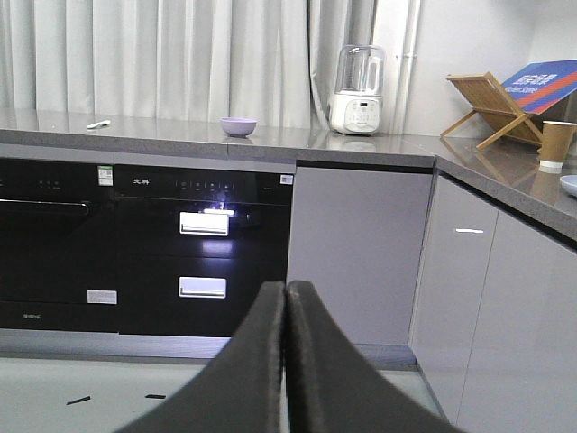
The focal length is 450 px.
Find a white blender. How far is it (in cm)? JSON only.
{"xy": [359, 90], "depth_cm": 174.8}
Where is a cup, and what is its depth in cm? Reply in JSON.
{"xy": [556, 144], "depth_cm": 118.8}
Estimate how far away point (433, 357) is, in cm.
140.5
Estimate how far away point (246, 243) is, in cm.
156.0
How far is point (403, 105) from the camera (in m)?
1.881
